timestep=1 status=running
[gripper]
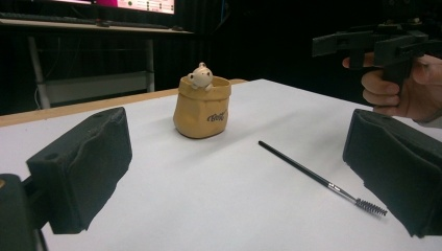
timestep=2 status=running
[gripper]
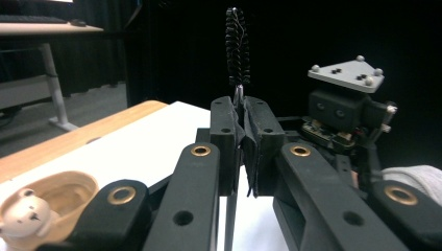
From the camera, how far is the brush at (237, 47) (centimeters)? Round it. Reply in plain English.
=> The camera depth at the brush at (237, 47) is 11 cm.
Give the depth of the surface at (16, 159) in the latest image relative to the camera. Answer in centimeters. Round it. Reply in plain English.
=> In camera coordinates, the surface at (16, 159) in the latest image has a depth of 39 cm.
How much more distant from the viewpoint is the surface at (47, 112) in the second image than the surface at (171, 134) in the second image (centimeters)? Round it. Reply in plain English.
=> From the camera, the surface at (47, 112) in the second image is more distant than the surface at (171, 134) in the second image by 139 cm.
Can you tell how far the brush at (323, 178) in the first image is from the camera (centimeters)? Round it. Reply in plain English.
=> The range from the camera to the brush at (323, 178) in the first image is 27 cm.
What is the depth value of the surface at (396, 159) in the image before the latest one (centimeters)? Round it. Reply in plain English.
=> Relative to the camera, the surface at (396, 159) in the image before the latest one sits at a depth of 6 cm.
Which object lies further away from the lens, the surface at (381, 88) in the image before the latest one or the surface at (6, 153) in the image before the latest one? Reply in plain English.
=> Of the surface at (381, 88) in the image before the latest one and the surface at (6, 153) in the image before the latest one, the one with the larger depth is the surface at (381, 88) in the image before the latest one.
